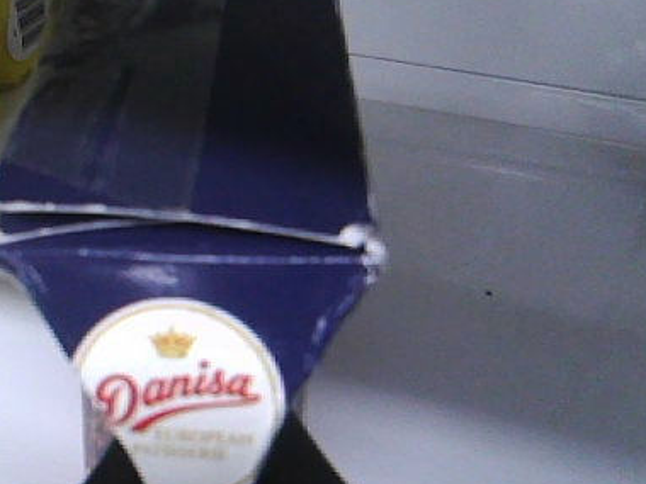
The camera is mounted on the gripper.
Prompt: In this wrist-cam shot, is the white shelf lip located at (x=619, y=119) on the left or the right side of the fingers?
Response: right

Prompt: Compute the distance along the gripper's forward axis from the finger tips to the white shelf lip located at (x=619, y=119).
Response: 22.7 centimeters

